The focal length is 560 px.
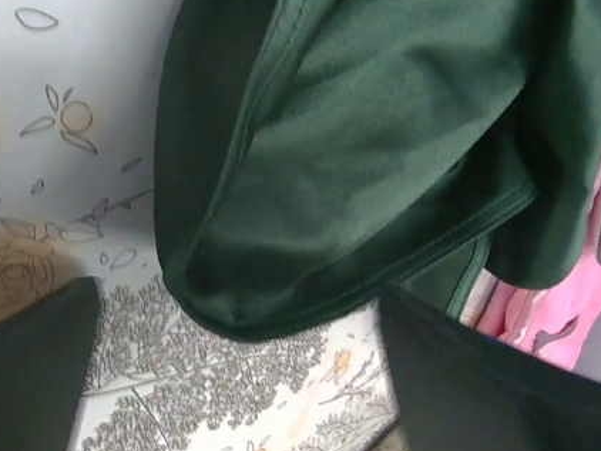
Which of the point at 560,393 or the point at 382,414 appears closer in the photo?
the point at 560,393

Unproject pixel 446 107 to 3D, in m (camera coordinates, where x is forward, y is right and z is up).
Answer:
(0.163, 0.041, 0.033)

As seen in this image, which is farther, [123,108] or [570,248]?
[570,248]

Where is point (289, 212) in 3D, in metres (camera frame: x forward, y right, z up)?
(0.148, -0.003, 0.003)

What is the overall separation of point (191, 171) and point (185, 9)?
0.040 meters

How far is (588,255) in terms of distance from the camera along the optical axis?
0.475 metres

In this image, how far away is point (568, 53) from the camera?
0.161 metres

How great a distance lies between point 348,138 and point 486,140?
2.61 inches

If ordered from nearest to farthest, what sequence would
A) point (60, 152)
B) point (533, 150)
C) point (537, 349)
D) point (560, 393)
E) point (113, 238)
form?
point (560, 393) → point (60, 152) → point (113, 238) → point (533, 150) → point (537, 349)

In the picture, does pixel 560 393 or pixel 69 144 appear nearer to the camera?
pixel 560 393

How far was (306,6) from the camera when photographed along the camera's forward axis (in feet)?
0.396

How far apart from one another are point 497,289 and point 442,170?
0.787 ft

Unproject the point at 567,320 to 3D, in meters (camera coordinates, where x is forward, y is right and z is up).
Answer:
(0.593, 0.269, -0.097)

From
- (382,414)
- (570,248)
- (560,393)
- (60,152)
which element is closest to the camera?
(560,393)

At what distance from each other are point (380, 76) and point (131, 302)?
9.5 cm

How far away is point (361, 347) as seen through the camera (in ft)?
0.935

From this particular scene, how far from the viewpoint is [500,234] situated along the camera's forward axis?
0.782ft

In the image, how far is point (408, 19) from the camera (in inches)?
5.63

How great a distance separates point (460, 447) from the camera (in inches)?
3.72

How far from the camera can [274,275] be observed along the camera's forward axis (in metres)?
0.157

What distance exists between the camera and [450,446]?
0.325 feet

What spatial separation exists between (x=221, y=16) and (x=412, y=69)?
55mm

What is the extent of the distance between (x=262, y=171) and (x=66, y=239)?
0.053m
